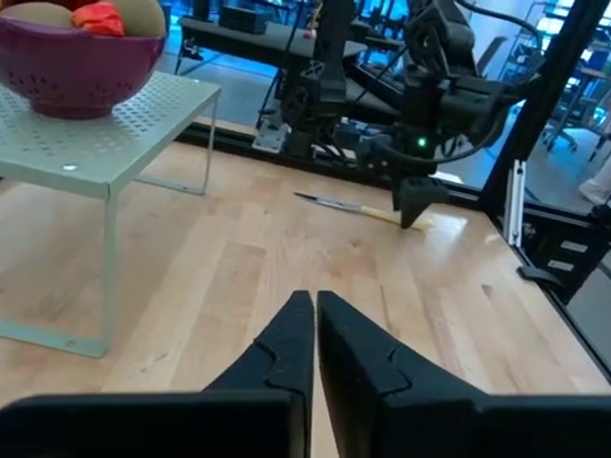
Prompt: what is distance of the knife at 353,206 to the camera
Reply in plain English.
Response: The knife at 353,206 appears at a camera distance of 64.9 centimetres.

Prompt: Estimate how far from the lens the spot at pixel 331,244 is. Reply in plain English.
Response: In this image, the depth of the spot at pixel 331,244 is roughly 54.6 centimetres.

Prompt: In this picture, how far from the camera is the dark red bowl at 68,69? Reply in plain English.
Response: The range from the camera to the dark red bowl at 68,69 is 26.4 centimetres.

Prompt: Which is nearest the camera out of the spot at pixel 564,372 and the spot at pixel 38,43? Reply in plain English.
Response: Between the spot at pixel 38,43 and the spot at pixel 564,372, the nearer to the camera turns out to be the spot at pixel 38,43.

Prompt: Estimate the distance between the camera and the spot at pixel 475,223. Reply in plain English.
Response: The spot at pixel 475,223 lies at roughly 72.1 centimetres from the camera.

